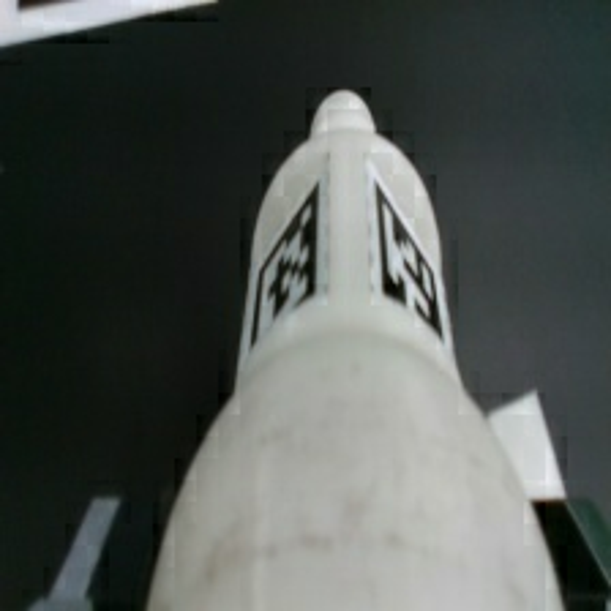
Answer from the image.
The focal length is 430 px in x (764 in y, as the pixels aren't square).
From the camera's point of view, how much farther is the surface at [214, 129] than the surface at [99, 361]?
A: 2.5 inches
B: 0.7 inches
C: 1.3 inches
C

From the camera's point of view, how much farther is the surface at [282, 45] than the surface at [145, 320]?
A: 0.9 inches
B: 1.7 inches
B

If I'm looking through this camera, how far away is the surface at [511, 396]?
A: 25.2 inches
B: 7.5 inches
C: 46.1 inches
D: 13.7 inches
B

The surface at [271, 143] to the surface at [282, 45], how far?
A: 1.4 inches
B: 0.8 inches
A

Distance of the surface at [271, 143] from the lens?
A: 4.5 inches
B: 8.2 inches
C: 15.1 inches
B

